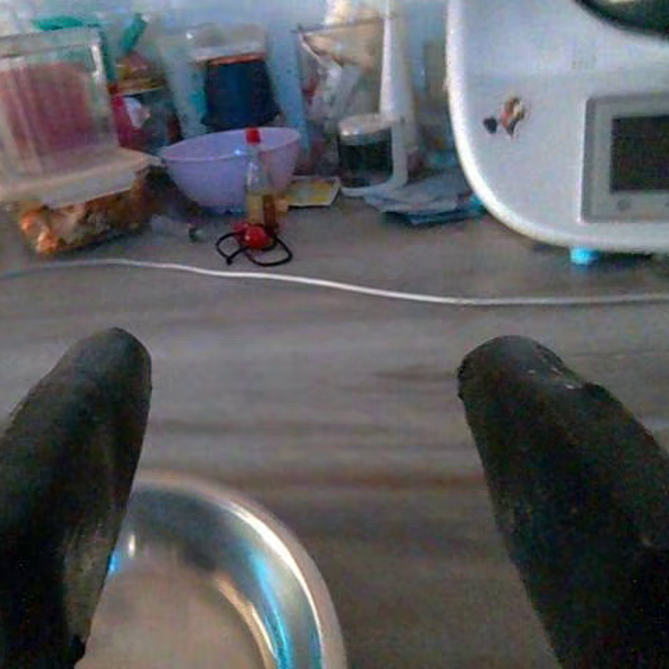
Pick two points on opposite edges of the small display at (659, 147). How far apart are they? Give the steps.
True size: about 4.5 cm
Edge pixels: (659, 116), (659, 190)
Size in pixels = 190 - 116 = 74 px
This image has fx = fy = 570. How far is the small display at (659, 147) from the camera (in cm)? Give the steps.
Depth = focal length * true size / size in pixels = 570 * 4.5 / 74 = 34.7 cm
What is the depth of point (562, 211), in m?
0.341
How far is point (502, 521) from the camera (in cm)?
8.6
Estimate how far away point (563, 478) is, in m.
0.069
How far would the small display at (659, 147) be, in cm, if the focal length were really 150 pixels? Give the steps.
Depth = focal length * true size / size in pixels = 150 * 4.5 / 74 = 9.1 cm
